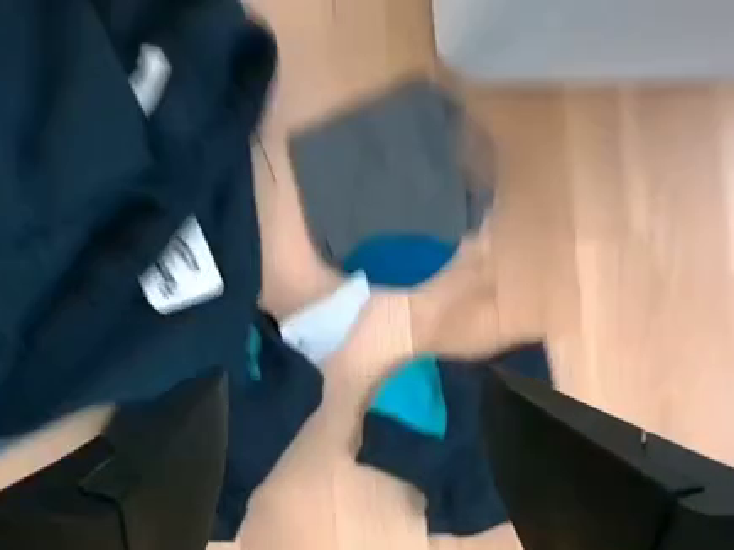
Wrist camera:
The left-right offset of the garment @ (392, 162) with respect to the end effector is 3 cm to the right.
The estimated depth of the garment @ (392, 162) from the camera is 29 cm.
